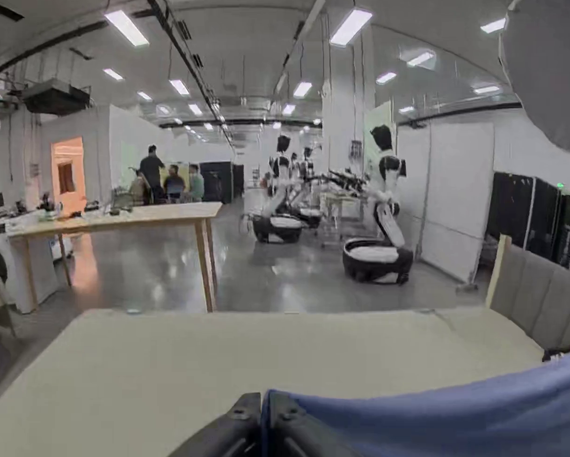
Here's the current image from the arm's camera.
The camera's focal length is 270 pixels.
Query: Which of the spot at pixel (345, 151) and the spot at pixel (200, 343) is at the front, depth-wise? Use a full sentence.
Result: Of the spot at pixel (200, 343) and the spot at pixel (345, 151), the one nearer the lens is the spot at pixel (200, 343).
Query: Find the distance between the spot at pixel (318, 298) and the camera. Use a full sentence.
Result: Judging by eye, the spot at pixel (318, 298) is 7.3 feet from the camera.
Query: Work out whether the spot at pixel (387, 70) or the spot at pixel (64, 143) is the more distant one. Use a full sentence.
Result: Of the spot at pixel (387, 70) and the spot at pixel (64, 143), the camera is farther from the spot at pixel (387, 70).
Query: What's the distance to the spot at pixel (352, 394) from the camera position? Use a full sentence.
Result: The spot at pixel (352, 394) lies at roughly 2.0 feet from the camera.
